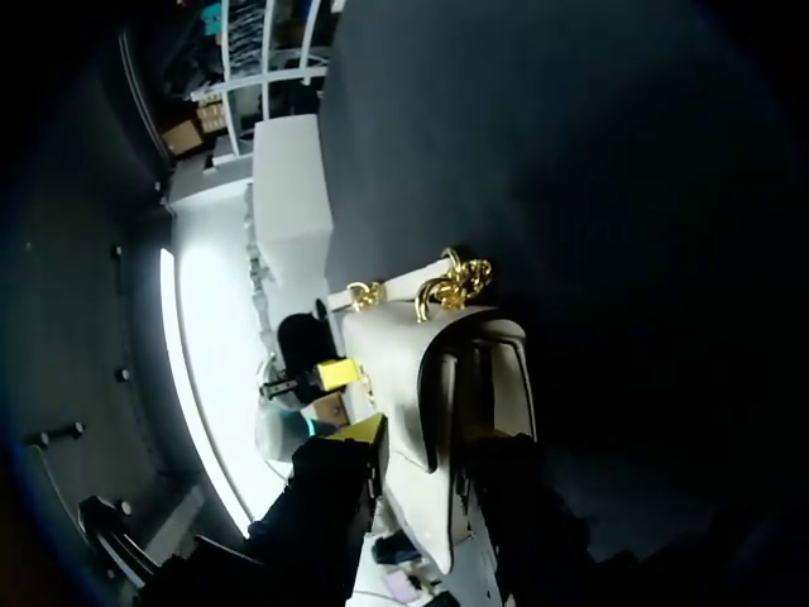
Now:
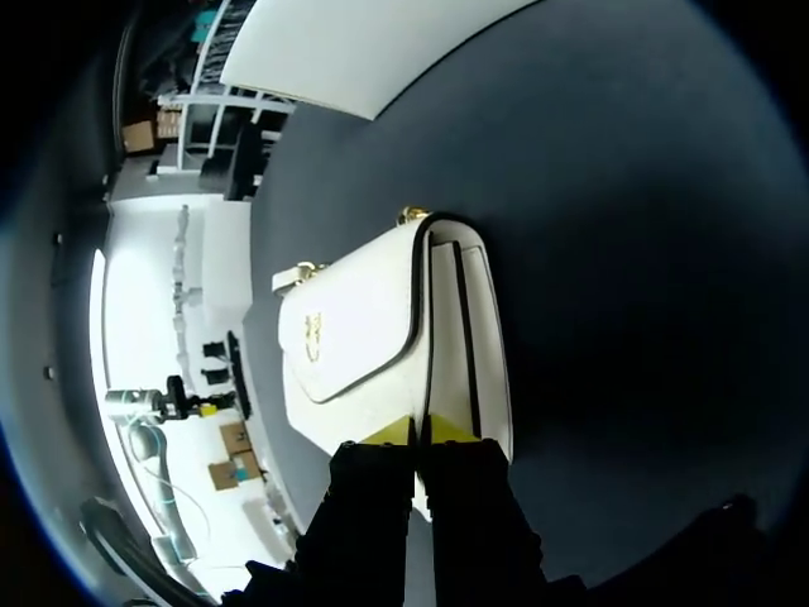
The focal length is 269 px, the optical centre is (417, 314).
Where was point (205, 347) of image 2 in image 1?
[290, 317]
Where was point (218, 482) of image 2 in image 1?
hidden
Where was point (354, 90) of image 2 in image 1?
out of view
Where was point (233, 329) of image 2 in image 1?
[319, 294]
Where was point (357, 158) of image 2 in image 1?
out of view
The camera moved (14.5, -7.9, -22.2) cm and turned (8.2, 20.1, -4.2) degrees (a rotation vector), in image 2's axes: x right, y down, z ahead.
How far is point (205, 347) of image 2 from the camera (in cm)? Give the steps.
Match in image 1: (290, 317)
Lens distortion: too large to triangulate
Depth by eye ≈ 170.6 cm
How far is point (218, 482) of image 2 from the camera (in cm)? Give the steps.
Match in image 1: hidden, so can't triangulate
Depth by eye ≈ 169.9 cm
